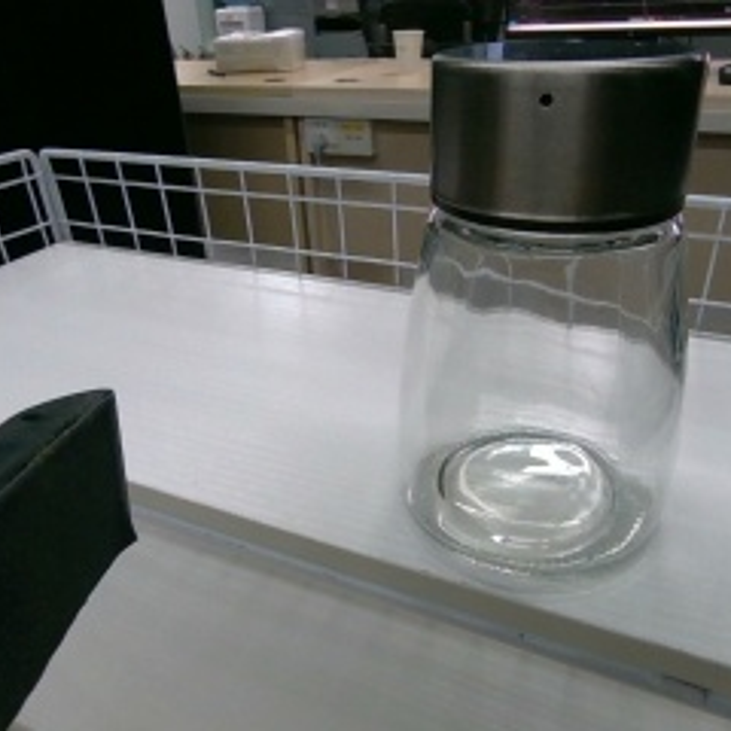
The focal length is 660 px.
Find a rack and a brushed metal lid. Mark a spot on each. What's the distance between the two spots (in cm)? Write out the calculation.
Rack: at (315, 226), depth ≈ 174.8 cm
Brushed metal lid: at (565, 114), depth ≈ 10.6 cm
Gap in the image plane ≈ 38.9 cm
Depth gap = 174.8 - 10.6 = 164.2 cm
Total distance = √(gap in the image plane² + depth gap²) = √(38.9² + 164.2²) = 168.7 cm
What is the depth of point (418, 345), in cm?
14.4
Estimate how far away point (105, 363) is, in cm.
24.4
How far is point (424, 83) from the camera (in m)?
1.463
